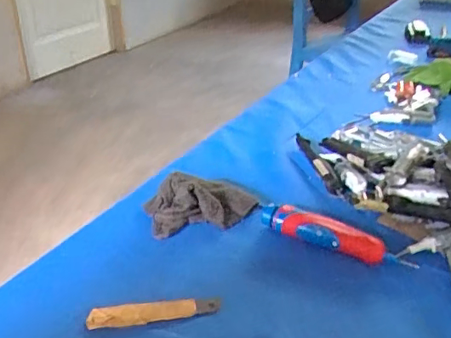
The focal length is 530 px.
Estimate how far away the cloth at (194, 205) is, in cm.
58.8
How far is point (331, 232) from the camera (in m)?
0.53
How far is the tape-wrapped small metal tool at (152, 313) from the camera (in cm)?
46.6
